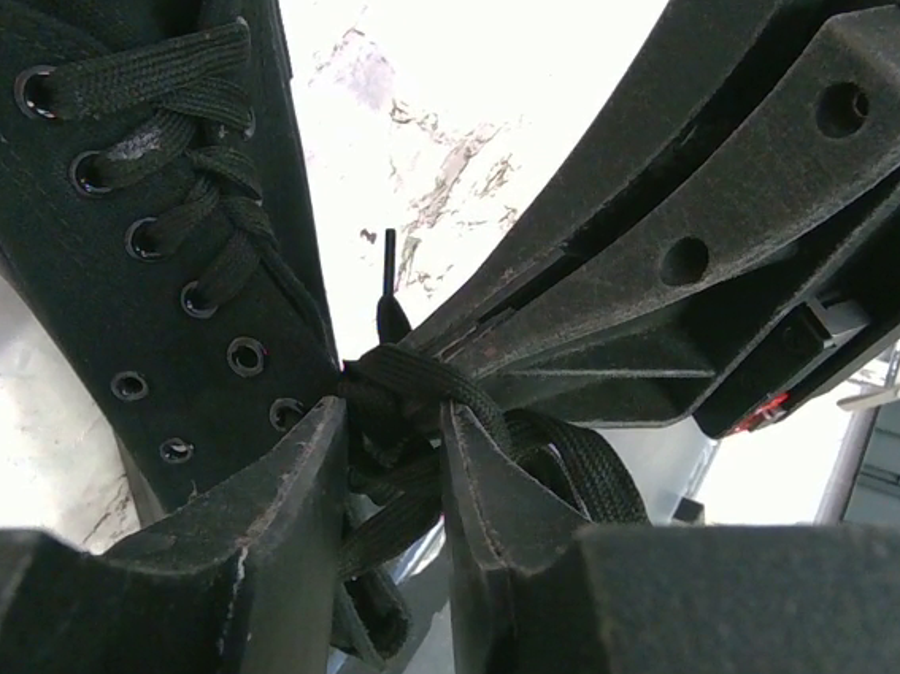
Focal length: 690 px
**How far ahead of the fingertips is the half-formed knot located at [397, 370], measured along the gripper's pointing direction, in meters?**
0.007

